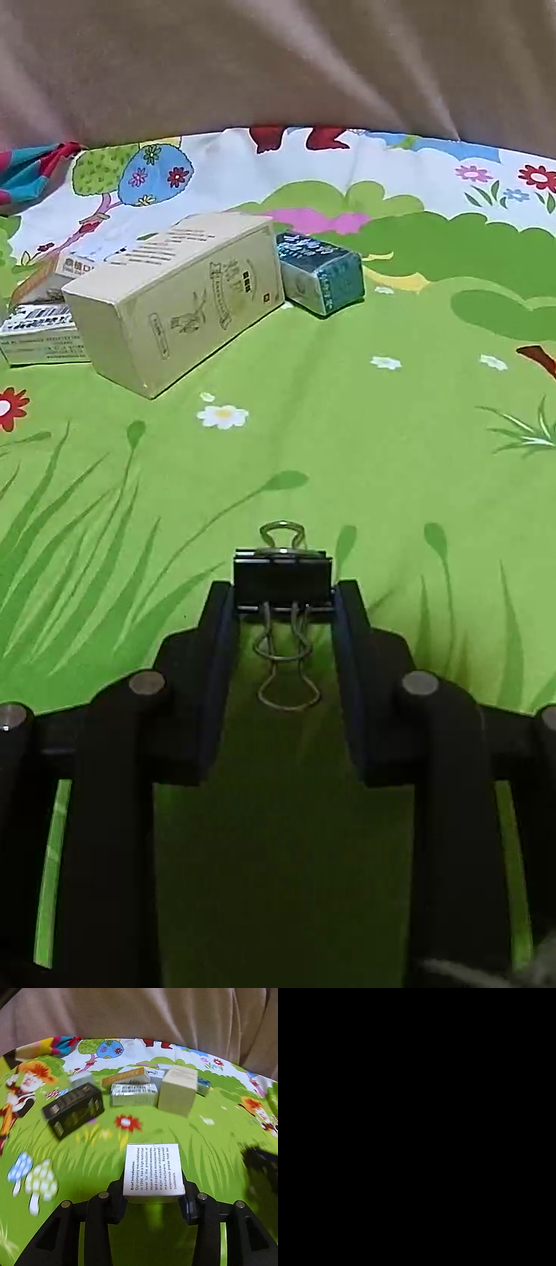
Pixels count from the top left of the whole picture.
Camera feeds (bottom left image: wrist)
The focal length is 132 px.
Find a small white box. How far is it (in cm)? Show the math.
Position in the image: (153, 1169)
Edge pixels: (124, 1170), (181, 1170)
Size in the image = 181 − 124 = 57 px
Physical size ≈ 4.0 cm
Depth = focal length × physical size ÷ size in the image = 132 × 4.0 ÷ 57 = 9.3 cm
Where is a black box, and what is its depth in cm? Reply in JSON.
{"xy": [73, 1110], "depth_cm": 13.7}
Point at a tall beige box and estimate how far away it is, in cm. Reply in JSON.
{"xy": [178, 1093], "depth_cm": 17.3}
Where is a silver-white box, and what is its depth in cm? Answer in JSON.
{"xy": [133, 1097], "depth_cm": 19.1}
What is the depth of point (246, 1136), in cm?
18.8
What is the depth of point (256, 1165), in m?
0.128
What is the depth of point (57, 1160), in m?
0.124
